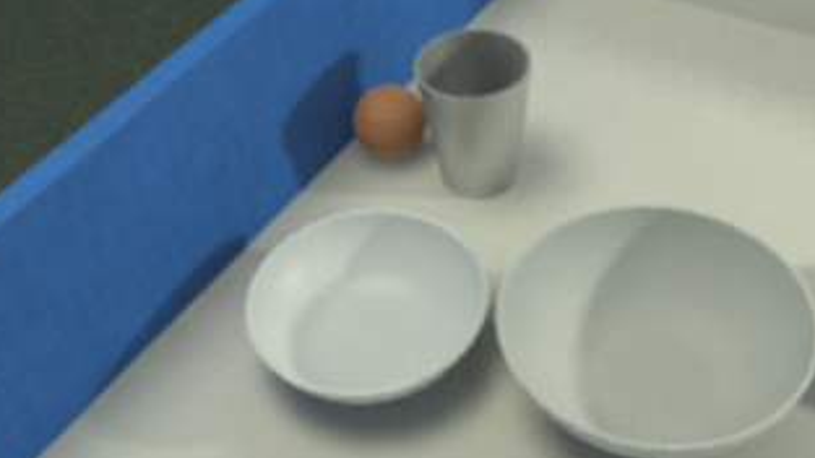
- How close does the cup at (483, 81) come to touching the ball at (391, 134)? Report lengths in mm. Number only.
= 13
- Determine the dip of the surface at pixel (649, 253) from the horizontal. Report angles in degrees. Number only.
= 57
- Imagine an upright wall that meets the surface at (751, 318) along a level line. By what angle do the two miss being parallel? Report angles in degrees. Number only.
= 41
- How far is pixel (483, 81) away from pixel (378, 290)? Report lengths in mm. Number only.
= 179
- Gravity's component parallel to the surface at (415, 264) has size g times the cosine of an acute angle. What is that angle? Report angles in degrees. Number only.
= 47
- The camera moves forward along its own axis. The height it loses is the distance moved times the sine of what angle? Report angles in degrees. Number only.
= 45
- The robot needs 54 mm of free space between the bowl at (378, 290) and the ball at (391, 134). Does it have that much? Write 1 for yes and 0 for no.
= 1
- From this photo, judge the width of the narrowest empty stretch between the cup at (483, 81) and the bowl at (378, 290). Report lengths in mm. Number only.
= 60
